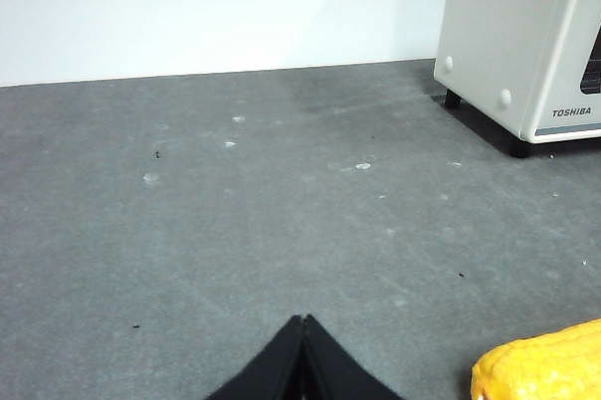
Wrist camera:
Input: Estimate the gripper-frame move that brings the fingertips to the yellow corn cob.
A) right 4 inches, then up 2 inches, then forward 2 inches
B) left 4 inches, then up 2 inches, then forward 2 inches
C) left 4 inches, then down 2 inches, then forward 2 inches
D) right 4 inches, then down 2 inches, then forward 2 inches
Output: D
